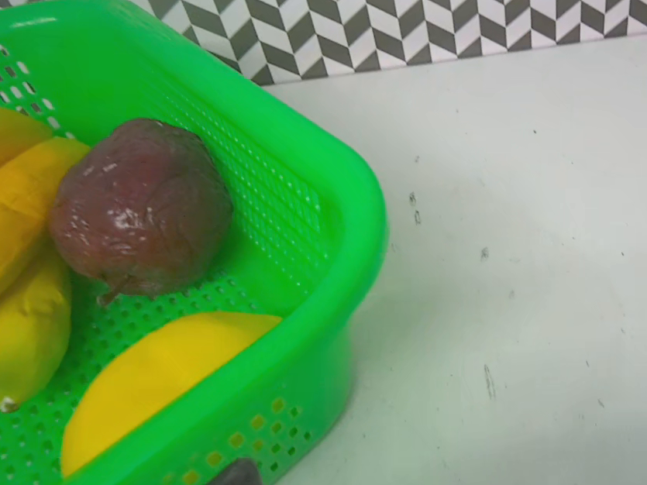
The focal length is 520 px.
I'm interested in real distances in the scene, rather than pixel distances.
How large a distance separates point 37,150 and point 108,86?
0.094 metres

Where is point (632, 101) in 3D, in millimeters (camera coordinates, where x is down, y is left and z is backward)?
(-98, -225, -332)

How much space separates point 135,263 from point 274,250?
0.196 ft

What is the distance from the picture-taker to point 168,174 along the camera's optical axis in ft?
0.935

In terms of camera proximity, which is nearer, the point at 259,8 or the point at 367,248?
the point at 367,248

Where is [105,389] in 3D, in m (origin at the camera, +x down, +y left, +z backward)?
(0.045, 0.067, -0.213)

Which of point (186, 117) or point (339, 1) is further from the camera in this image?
point (339, 1)

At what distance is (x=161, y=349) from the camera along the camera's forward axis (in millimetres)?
215

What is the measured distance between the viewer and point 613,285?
0.237m

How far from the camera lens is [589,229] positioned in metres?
0.266

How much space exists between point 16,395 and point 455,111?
0.941 ft

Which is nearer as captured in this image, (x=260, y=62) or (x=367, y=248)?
(x=367, y=248)

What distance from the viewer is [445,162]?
1.136 feet

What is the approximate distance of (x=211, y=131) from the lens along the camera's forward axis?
30.1cm

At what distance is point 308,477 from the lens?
0.764 feet

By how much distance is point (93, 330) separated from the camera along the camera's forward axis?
12.64 inches

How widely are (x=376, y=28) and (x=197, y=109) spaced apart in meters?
0.234

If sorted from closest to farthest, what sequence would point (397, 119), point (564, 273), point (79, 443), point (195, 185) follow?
1. point (79, 443)
2. point (564, 273)
3. point (195, 185)
4. point (397, 119)

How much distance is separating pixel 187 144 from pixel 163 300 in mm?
79

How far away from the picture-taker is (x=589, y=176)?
0.294 meters

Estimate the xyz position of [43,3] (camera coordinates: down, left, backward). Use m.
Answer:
(-0.146, 0.169, -0.402)

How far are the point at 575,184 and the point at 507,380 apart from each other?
135 millimetres

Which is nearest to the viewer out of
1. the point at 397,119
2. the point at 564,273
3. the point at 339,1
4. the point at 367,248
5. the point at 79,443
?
the point at 367,248
